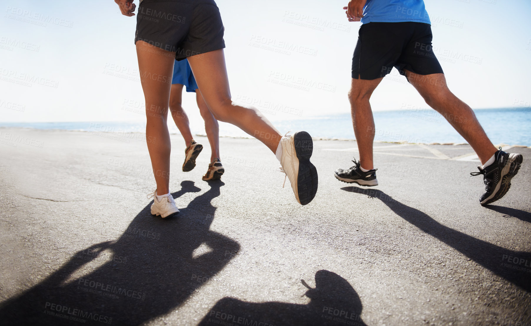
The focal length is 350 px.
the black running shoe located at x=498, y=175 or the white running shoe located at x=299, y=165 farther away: black running shoe
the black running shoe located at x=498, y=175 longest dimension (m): 0.3
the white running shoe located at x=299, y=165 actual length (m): 0.3
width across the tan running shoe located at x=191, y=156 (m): 0.1
